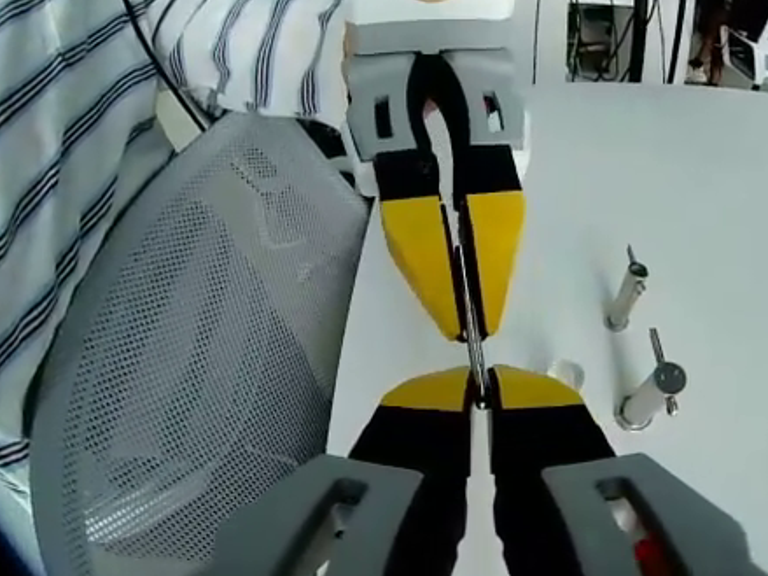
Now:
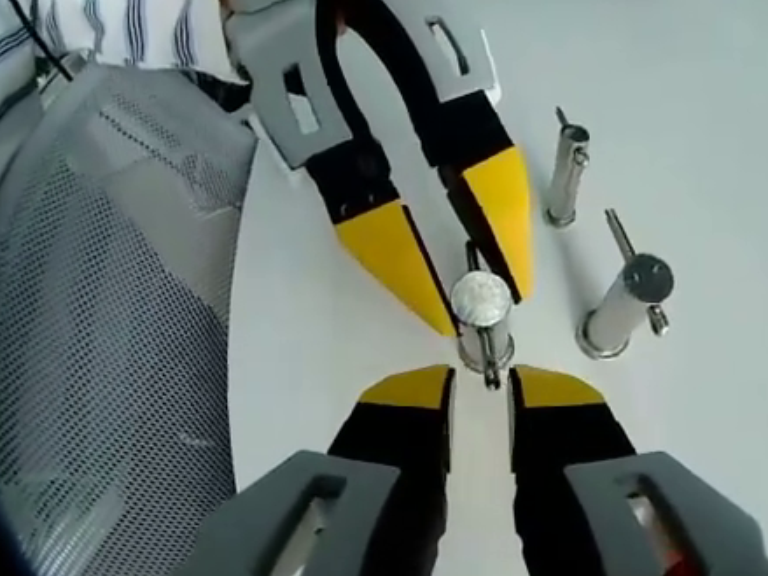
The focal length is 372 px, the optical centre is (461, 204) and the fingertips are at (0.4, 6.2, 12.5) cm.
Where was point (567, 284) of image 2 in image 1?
[613, 374]
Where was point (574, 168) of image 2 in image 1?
[633, 294]
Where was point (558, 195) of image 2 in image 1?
[618, 308]
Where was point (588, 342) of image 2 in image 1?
[623, 417]
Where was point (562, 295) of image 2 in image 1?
[608, 381]
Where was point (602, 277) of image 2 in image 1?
[639, 373]
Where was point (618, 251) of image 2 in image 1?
[653, 357]
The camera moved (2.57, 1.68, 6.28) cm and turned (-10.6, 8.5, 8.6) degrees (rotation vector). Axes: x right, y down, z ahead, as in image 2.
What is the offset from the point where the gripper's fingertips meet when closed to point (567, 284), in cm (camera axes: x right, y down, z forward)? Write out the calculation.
Same point in image 1: (613, 374)
Lens distortion: too large to triangulate
Estimated depth: about 18.1 cm
Right of the camera: about 5.4 cm
Down from the camera: about 4.1 cm
From the fingertips = (right, down, depth) - fingertips = (5.4, 4.1, 18.1) - (0.4, 6.2, 12.5) = (5.0, -2.1, 5.6) cm
Would closing now pinch that exact spot? no
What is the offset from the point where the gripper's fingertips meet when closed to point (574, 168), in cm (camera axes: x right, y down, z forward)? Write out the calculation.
Same point in image 1: (633, 294)
Lens distortion: too large to triangulate
Estimated depth: about 16.4 cm
Right of the camera = (x - centre x) * depth / focal length = (574 - 461) * 16.4 / 372 = 5.0 cm
Down from the camera = (y - centre y) * depth / focal length = (168 - 204) * 16.4 / 372 = -1.6 cm
From the fingertips = (right, down, depth) - fingertips = (5.0, -1.6, 16.4) - (0.4, 6.2, 12.5) = (4.6, -7.8, 3.9) cm
Would closing now pinch that exact spot? no
